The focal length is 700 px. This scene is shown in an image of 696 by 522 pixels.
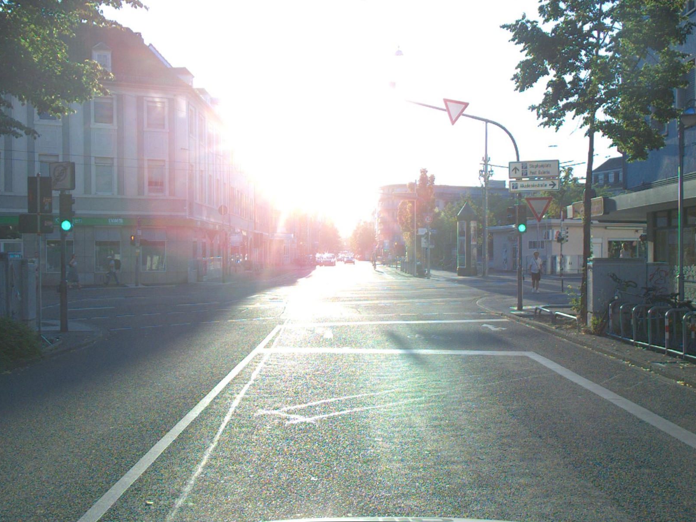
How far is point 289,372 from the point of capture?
9530 mm

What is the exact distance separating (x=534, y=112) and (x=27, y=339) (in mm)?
10980

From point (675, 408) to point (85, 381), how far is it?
713 centimetres

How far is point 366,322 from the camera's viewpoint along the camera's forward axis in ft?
54.1

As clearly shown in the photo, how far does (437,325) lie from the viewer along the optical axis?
1618 centimetres

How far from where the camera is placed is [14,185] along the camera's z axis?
3849cm

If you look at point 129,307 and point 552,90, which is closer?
point 552,90

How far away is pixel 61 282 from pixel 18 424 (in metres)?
35.4

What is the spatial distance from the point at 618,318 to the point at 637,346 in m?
1.07

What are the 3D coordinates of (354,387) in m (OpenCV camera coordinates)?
(0.08, 1.44, 8.39)

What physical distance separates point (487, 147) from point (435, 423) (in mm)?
46312

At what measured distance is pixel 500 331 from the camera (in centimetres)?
1521

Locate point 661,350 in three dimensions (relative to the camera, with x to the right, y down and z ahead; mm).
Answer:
(5202, 1413, 11577)

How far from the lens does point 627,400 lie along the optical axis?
25.6 ft

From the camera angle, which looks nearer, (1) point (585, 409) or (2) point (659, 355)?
(1) point (585, 409)

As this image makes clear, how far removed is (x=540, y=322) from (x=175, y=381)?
10.1 metres

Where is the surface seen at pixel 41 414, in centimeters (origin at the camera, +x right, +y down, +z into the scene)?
(-313, 150, 725)

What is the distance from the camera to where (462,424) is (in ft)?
21.7

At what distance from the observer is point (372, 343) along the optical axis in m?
12.8

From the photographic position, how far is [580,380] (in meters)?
9.20

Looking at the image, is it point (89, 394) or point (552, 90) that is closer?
point (89, 394)

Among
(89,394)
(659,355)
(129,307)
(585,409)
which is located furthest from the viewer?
(129,307)

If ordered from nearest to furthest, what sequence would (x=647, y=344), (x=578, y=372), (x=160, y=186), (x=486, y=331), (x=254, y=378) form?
(x=254, y=378) → (x=578, y=372) → (x=647, y=344) → (x=486, y=331) → (x=160, y=186)
